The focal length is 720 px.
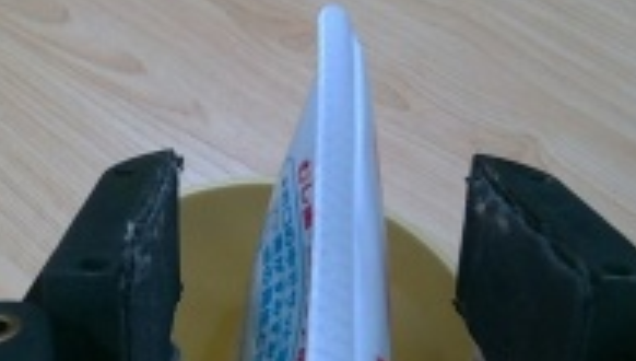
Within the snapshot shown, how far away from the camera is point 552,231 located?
84mm

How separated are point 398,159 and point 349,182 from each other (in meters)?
0.218

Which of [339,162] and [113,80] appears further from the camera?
[113,80]

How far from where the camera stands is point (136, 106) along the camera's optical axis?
0.939 feet

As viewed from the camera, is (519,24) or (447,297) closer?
(447,297)

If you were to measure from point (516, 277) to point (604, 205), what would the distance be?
0.200 meters

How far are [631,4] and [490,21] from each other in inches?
2.70

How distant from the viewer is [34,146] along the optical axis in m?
0.272

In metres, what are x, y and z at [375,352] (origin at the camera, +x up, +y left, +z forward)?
(-0.015, -0.005, 0.061)

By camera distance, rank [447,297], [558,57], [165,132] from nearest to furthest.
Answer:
[447,297]
[165,132]
[558,57]

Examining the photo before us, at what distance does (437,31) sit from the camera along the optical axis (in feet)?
1.057

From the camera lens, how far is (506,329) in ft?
0.302

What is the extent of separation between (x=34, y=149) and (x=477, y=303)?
0.218 meters

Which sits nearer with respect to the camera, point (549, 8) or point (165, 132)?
point (165, 132)

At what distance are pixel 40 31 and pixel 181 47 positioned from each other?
64 mm

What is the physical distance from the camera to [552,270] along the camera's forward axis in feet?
0.267

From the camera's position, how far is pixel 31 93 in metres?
0.287

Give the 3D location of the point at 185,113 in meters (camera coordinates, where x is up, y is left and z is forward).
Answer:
(0.027, 0.054, 0.286)

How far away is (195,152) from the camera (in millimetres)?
275

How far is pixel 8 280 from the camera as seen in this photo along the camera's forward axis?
237mm

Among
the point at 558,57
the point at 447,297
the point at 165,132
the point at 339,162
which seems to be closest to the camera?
the point at 339,162

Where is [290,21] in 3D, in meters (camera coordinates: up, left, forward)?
(0.071, 0.013, 0.321)

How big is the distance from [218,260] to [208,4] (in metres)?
0.193
